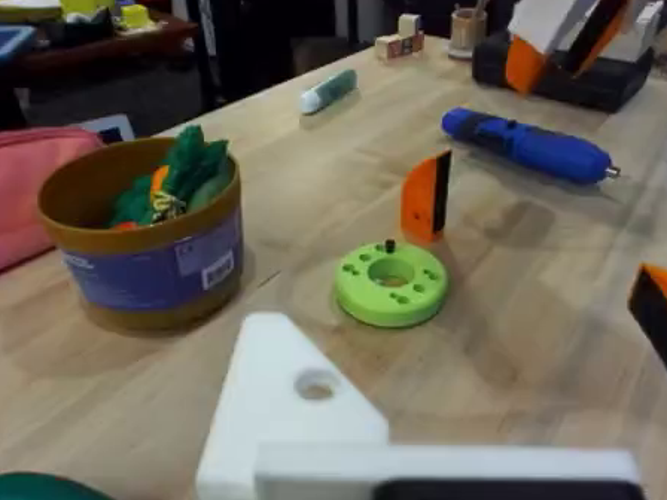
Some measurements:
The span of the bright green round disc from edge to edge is 8.6 cm.
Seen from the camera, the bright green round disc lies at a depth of 45.0 cm.
